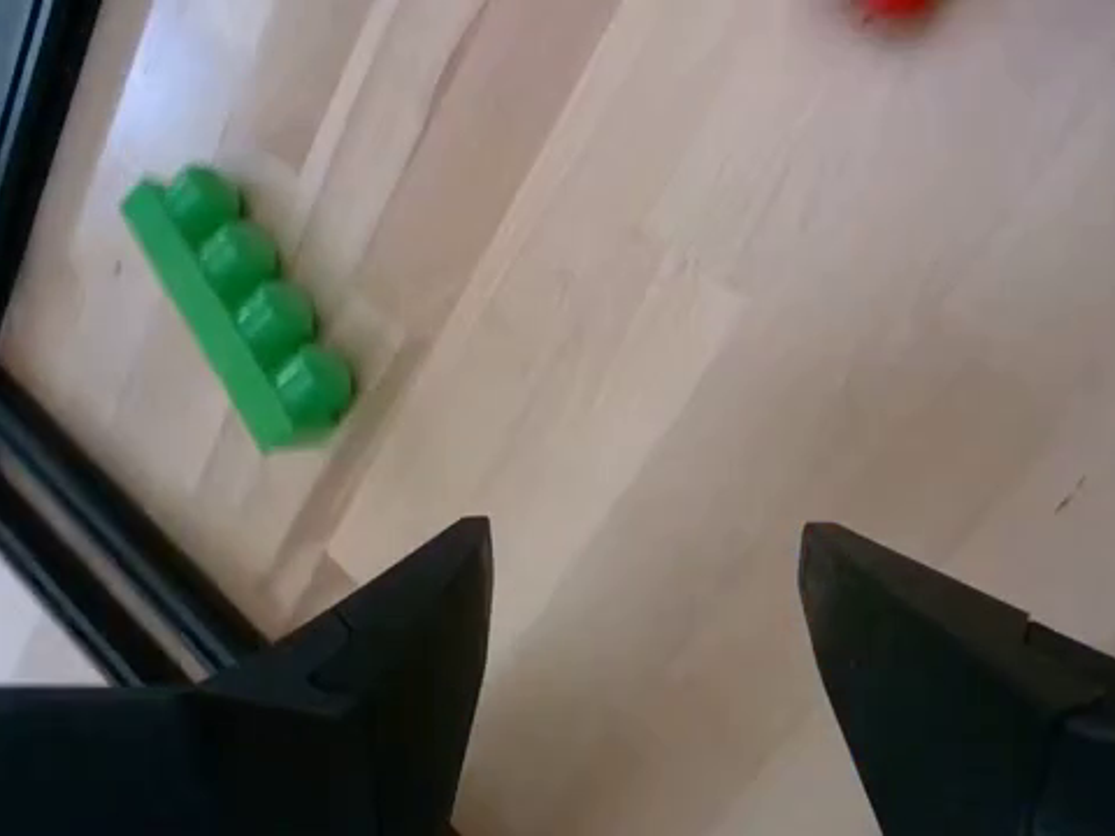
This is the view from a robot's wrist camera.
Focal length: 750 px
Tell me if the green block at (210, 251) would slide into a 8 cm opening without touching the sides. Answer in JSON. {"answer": true}
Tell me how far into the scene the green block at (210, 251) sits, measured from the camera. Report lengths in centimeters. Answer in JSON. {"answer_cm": 30.3}
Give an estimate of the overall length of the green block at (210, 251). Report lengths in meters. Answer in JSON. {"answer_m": 0.121}
